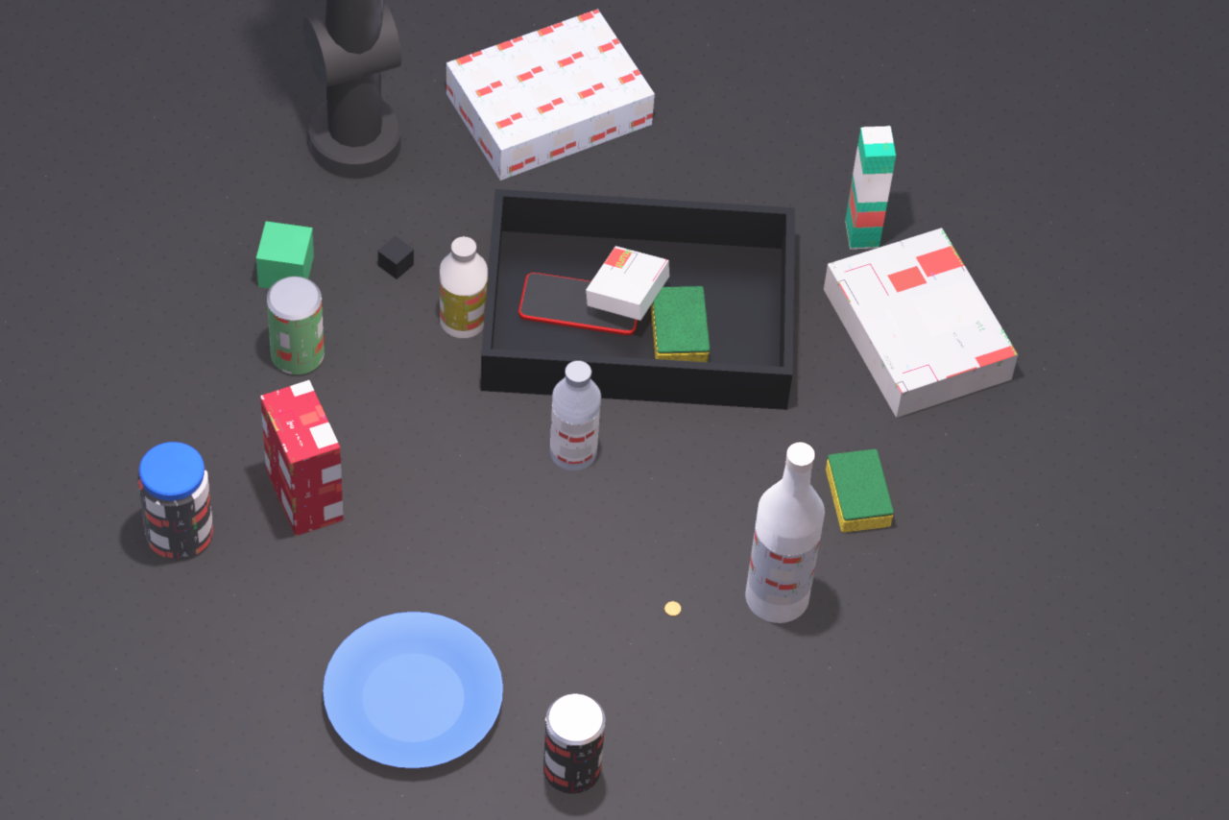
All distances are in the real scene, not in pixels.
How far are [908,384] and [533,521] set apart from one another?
49.3cm

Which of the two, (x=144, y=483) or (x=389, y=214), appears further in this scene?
(x=389, y=214)

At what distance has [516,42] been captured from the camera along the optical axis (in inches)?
165.95

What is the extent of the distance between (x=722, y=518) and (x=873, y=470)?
192 millimetres

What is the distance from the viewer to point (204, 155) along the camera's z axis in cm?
416.5

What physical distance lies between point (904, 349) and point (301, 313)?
74.4 cm

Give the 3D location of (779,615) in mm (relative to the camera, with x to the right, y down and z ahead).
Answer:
(194, 243, 3787)

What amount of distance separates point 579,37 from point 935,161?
1.625 ft

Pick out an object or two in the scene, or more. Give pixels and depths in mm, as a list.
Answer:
- block (284,253): 4005 mm
- can (573,743): 3559 mm

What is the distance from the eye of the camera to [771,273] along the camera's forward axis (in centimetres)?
409.3

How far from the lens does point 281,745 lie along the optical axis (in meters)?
3.676

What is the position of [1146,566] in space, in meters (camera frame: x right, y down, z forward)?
(0.641, 0.188, 3.869)

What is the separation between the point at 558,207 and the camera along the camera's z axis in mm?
4067

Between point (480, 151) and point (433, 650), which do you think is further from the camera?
point (480, 151)

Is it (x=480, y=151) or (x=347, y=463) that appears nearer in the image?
(x=347, y=463)

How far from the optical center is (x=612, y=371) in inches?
154.51

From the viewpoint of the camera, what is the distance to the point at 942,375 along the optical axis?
3949 millimetres

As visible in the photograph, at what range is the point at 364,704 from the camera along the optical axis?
12.162 ft
